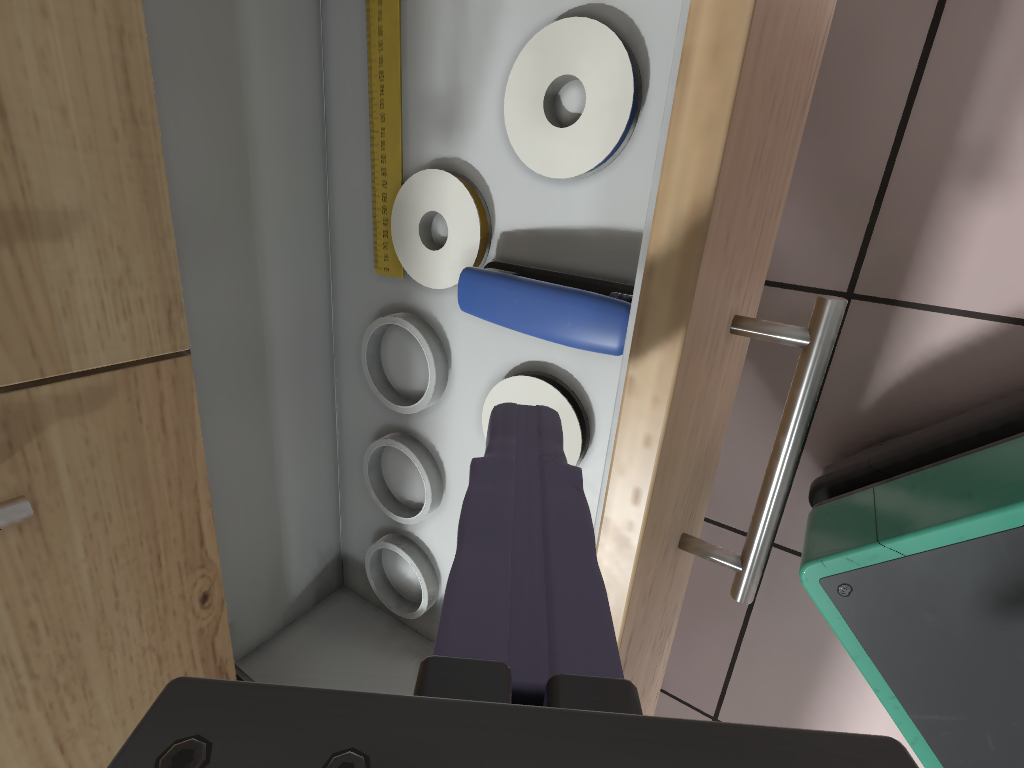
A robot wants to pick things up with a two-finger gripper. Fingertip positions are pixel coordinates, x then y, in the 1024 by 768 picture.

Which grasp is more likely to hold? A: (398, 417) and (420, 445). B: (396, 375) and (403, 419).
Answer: B

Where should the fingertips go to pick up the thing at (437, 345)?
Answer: [[387, 302], [399, 336]]

